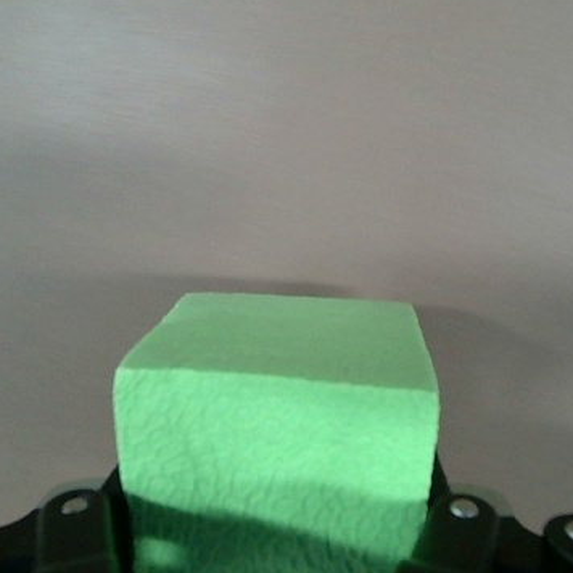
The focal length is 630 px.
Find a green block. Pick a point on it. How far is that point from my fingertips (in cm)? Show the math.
Where the fingertips would meet: at (287, 468), depth ≈ 16.4 cm
Green block: at (277, 419), depth ≈ 11.3 cm
Ahead = object depth - fingertip depth = 11.3 - 16.4 = -5.1 cm
Right of the fingertips ≈ 0.1 cm
Down from the fingertips ≈ -2.8 cm
Total distance = √(ahead² + right² + down²) = √((-5.1)² + 0.1² + (-2.8)²) = 5.8 cm
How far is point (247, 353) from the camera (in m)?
0.123
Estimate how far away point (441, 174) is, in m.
0.192
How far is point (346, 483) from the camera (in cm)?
11.4
